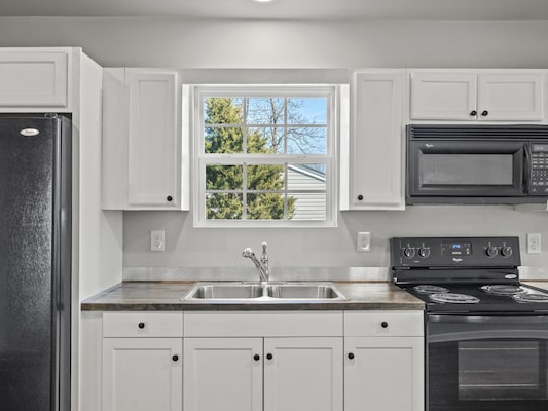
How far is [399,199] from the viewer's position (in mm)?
2483

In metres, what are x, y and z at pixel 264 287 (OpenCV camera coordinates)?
(-0.05, 0.46, 2.56)

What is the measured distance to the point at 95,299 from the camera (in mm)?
2186

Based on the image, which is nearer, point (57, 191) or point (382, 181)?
point (57, 191)

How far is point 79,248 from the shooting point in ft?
6.87

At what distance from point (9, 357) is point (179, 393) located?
75 cm

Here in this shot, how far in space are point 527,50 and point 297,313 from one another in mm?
2138

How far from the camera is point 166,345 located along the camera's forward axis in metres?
2.10

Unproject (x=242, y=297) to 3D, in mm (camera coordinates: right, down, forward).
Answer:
(-185, 533, 2657)

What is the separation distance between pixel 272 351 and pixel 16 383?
113 cm

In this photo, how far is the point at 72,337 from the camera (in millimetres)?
2089

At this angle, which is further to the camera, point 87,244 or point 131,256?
point 131,256

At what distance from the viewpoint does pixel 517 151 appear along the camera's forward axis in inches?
96.7

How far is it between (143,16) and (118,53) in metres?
0.27

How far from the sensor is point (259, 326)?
6.91 feet

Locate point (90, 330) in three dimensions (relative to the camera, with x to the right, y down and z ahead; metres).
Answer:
(-0.85, 0.58, 2.12)

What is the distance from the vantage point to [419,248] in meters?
2.70

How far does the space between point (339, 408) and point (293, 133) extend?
159 centimetres

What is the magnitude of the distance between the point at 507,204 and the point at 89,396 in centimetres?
243

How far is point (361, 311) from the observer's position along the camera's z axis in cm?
213

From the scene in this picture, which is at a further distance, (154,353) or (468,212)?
(468,212)
